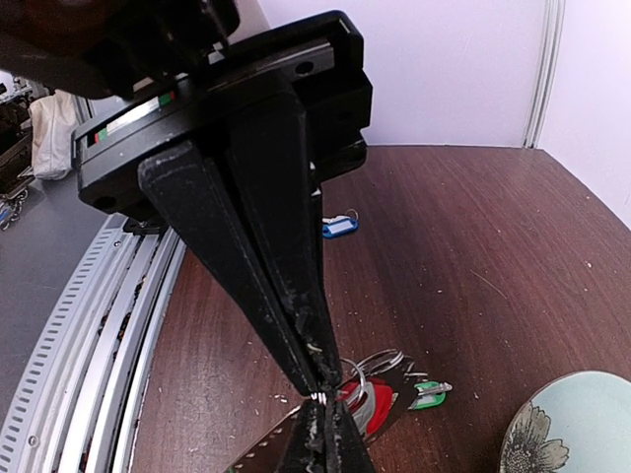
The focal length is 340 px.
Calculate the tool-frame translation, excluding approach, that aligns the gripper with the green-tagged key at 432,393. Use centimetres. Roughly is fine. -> right by 9 cm, then down by 13 cm
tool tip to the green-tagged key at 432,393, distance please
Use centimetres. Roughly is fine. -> 19 cm
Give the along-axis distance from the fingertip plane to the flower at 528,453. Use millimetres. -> 38 mm
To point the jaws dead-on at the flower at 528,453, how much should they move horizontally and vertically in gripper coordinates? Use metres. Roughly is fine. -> right by 0.16 m, then down by 0.14 m
